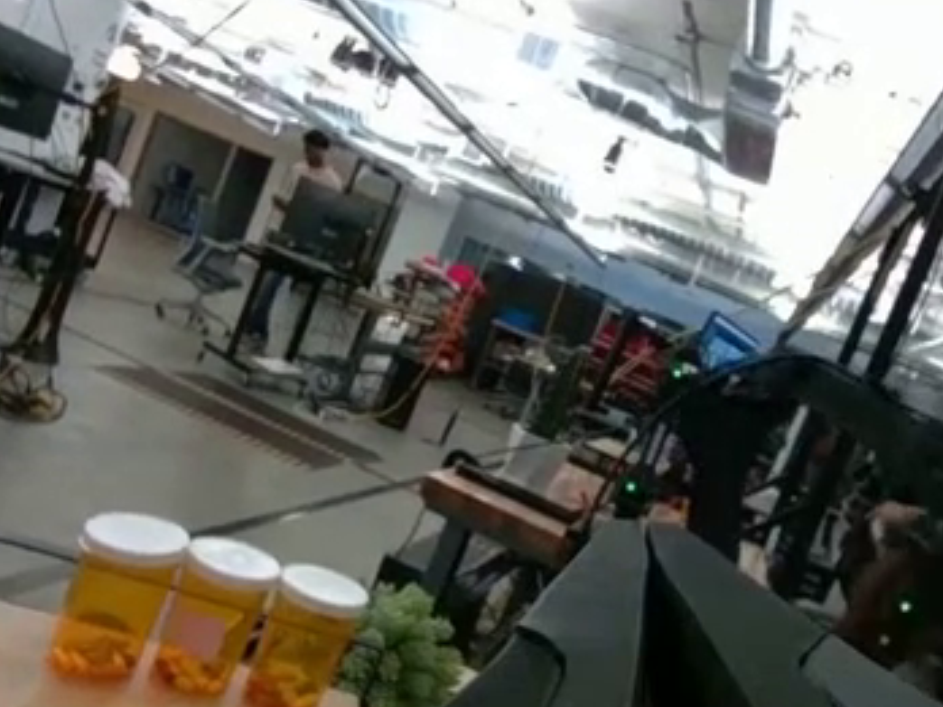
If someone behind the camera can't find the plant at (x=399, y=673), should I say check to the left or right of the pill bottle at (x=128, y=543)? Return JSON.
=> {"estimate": "right"}
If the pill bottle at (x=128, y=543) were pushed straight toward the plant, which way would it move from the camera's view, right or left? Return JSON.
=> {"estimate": "right"}
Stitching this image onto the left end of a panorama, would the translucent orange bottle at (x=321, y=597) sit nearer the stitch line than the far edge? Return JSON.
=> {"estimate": "no"}
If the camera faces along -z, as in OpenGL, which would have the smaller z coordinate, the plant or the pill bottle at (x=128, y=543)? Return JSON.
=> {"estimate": "the plant"}
